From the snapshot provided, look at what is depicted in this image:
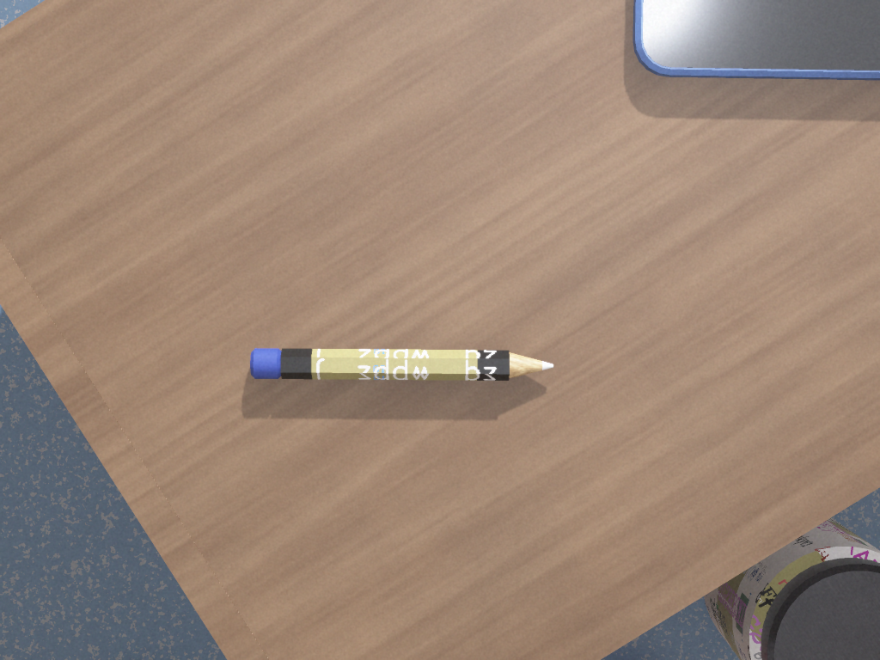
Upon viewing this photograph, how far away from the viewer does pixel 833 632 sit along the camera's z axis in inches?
21.18

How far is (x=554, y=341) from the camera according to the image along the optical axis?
1.515 feet

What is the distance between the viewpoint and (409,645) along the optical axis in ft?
1.528

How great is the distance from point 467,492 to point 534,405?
0.032m

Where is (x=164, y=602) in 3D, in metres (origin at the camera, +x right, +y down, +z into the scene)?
(-0.116, 0.115, 0.664)

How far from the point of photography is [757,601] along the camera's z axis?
0.558 metres

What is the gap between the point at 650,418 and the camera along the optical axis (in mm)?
463

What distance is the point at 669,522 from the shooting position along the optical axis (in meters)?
0.464

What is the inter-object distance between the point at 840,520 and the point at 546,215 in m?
0.270

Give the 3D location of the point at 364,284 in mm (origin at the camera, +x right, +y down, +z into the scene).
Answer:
(-22, -13, 461)

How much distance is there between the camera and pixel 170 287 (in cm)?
46.1

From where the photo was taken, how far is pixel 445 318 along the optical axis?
0.461m

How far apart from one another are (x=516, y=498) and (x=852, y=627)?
0.149 meters

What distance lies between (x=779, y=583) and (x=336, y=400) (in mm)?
189

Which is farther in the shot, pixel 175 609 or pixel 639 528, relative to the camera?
pixel 175 609

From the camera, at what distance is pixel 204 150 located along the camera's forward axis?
0.459m

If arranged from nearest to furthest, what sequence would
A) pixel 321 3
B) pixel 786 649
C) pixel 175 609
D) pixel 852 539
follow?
pixel 321 3
pixel 786 649
pixel 852 539
pixel 175 609

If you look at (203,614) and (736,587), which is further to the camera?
(736,587)

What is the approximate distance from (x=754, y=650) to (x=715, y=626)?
109 mm

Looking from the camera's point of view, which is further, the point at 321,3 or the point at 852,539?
the point at 852,539

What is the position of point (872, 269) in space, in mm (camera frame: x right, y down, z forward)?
(126, -18, 461)

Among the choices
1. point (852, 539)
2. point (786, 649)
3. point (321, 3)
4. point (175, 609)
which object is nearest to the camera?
point (321, 3)

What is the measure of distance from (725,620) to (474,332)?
206 millimetres
